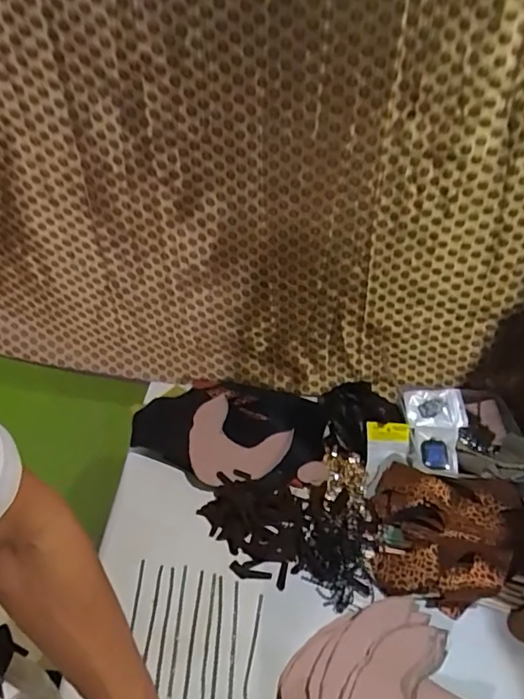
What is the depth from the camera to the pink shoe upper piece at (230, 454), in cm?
82.4
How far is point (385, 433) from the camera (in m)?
0.809
